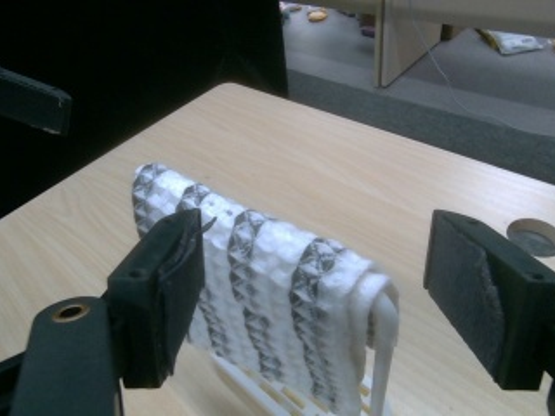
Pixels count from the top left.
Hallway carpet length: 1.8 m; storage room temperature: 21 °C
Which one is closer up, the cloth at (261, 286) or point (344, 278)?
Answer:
point (344, 278)
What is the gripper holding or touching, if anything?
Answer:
Nothing, its jaws are open
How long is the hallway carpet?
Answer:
1.8 m
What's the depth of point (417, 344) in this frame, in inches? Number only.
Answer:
12.2
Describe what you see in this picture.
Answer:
A white and grey patterned cloth hangs over a white rack on a light wooden table, with the dark jaws of an open gripper on either side of it.
